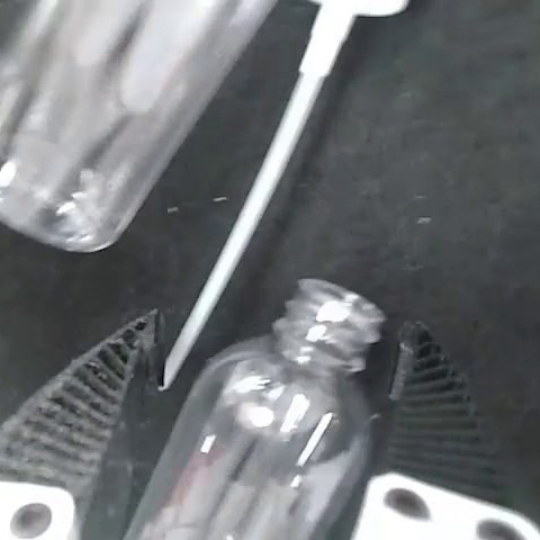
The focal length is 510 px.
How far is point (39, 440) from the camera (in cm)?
9.0
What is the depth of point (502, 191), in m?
0.12
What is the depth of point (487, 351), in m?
0.13
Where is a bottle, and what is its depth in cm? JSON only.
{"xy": [101, 84], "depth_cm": 12.8}
